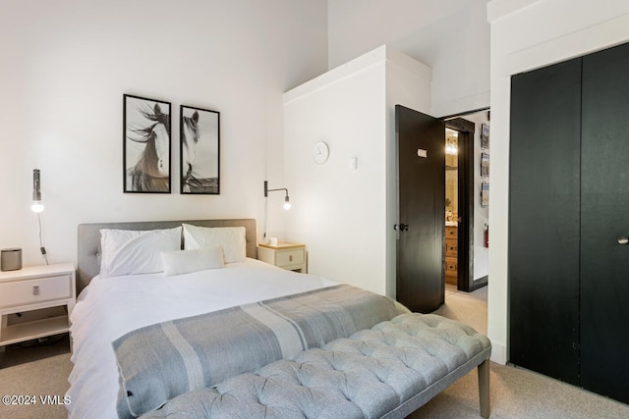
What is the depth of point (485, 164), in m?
4.578
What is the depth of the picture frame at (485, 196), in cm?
452.3
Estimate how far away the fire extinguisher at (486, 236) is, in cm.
456.2
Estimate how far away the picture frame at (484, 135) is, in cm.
459.0
